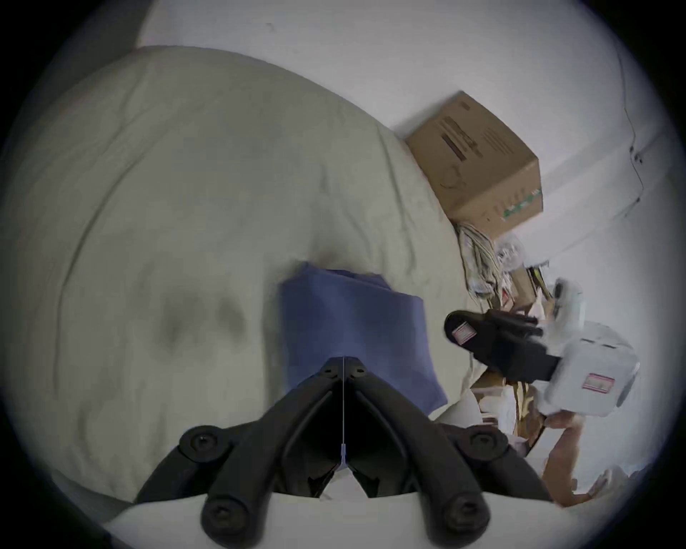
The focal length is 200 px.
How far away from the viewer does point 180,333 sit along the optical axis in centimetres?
12.4

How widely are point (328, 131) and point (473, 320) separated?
50.6 cm

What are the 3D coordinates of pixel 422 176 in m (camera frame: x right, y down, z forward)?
(0.360, -0.447, 0.806)

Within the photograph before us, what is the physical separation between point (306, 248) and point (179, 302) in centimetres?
15.1

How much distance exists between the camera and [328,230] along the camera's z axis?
27.5cm

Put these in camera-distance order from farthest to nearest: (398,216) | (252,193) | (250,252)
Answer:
(398,216) > (252,193) > (250,252)

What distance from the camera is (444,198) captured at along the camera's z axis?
0.80 m

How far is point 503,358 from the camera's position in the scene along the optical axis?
13.8cm

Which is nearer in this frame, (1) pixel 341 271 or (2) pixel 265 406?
(2) pixel 265 406

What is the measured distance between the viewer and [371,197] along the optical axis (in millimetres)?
393

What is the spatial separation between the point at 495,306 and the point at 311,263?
831 millimetres

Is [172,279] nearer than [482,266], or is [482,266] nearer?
[172,279]

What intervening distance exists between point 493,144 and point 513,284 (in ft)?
3.93

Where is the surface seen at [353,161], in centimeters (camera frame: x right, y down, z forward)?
(2.5, -26.4, 42.3)

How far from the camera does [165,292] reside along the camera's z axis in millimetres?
127

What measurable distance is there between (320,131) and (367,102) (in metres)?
0.66

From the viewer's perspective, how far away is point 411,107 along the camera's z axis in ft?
2.63

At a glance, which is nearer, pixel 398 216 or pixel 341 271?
pixel 341 271

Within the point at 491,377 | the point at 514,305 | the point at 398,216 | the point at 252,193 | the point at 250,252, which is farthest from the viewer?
the point at 514,305

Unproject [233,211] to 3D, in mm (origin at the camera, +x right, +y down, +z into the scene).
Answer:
(-121, -71, 196)

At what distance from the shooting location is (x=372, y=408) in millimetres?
66

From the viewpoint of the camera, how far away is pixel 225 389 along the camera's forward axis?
0.422ft

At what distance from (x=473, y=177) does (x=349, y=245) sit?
30.14 inches
